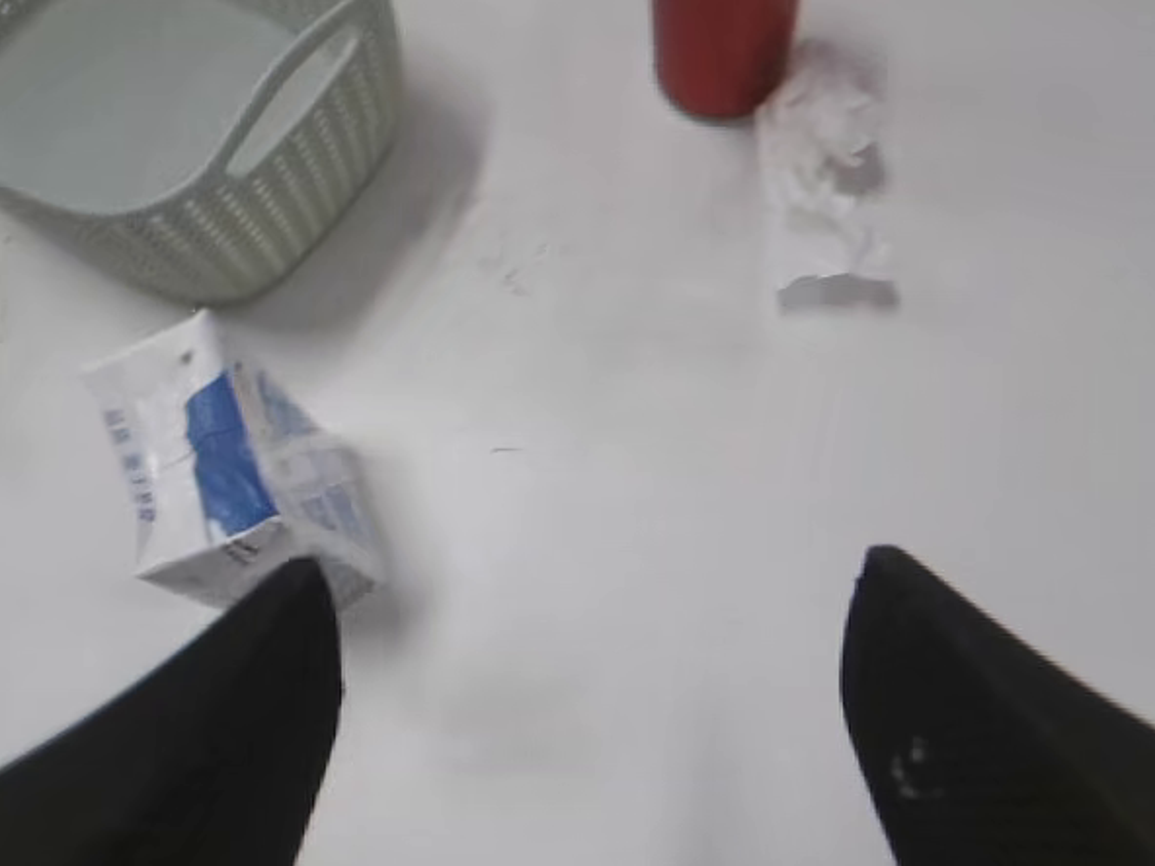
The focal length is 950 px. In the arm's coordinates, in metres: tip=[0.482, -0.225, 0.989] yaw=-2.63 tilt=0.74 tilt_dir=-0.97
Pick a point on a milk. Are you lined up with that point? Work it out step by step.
Milk: at (227, 478)
Spot straight below the gripper: (631, 698)
Error right in the image ≈ -0.095 m
Error up in the image ≈ 0.049 m
Image right, in the arm's axes = (cos(yaw), sin(yaw)) = (cos(-2.63), sin(-2.63)) = (-0.872, -0.490)
Image up, in the arm's axes = (-sin(yaw), cos(yaw)) = (0.490, -0.872)
Move = error right × image right + error up × image up = -0.095 × (-0.872, -0.490) + 0.049 × (0.490, -0.872) = (0.107, 0.004) m
New position = tip + move = (0.482, -0.225) + (0.107, 0.004) = (0.589, -0.221) m
Distance to move = √(0.107² + 0.004²) = 0.107 m
Lined up (within 0.02 m)? 0.107 ≥ 0.02, so no
